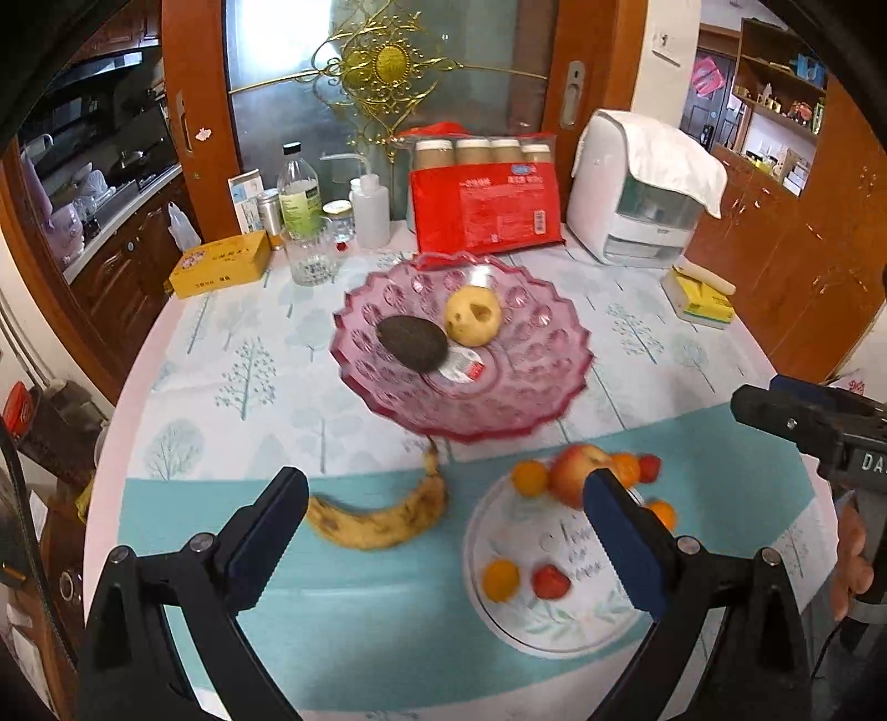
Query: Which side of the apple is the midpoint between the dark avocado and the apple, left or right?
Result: left
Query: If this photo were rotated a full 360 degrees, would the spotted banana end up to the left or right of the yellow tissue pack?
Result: left
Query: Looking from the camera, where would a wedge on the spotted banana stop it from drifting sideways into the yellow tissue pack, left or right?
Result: right
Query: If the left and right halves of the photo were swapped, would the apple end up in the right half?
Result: no
